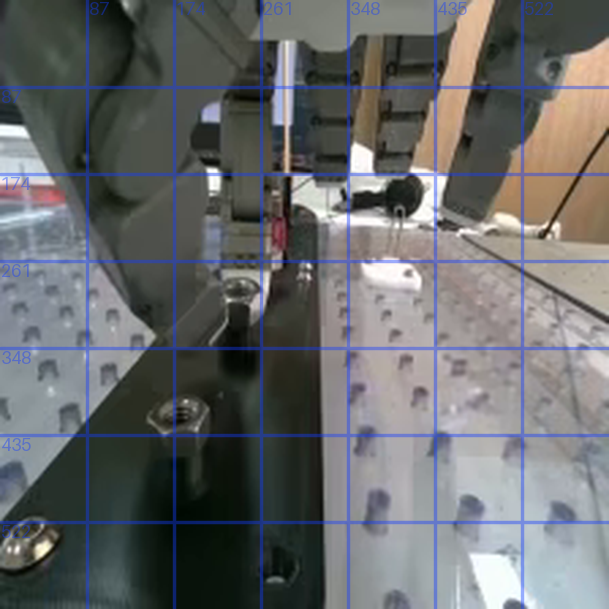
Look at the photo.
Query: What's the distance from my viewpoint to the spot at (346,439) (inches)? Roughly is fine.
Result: Approximately 5 in
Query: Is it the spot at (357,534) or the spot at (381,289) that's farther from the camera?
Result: The spot at (381,289)
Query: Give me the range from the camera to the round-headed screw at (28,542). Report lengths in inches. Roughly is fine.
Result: Approximately 3 in
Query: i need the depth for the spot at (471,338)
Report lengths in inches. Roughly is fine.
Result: Approximately 7 in
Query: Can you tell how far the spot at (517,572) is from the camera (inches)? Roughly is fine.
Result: Approximately 3 in
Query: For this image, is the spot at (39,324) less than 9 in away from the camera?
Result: Yep
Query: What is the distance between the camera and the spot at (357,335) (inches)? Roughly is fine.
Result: Approximately 7 in
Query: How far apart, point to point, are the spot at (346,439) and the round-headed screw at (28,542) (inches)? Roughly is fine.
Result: Approximately 3 in
